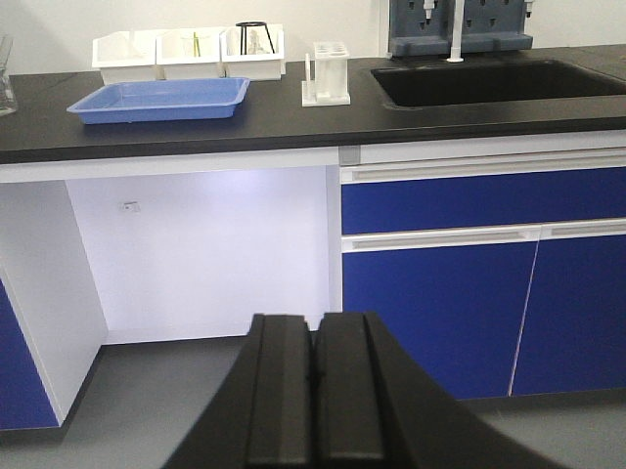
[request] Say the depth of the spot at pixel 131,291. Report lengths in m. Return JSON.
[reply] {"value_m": 1.4}
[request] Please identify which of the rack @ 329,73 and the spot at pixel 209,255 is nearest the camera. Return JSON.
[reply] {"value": "rack @ 329,73"}
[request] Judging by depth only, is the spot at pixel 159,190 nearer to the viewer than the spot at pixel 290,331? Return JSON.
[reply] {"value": false}
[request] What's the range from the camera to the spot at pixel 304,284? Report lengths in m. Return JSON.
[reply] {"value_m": 1.4}
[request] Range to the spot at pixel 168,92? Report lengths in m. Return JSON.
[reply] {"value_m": 1.1}
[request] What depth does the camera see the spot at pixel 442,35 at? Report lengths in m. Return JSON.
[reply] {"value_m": 1.4}
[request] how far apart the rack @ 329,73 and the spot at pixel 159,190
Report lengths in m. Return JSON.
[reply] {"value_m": 0.6}
